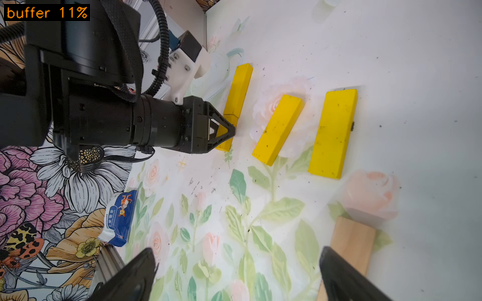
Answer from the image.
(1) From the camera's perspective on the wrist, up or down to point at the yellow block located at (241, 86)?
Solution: up
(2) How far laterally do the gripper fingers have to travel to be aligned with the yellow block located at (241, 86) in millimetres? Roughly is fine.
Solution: right by 6
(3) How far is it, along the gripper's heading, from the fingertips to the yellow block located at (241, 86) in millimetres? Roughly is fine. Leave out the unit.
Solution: 258
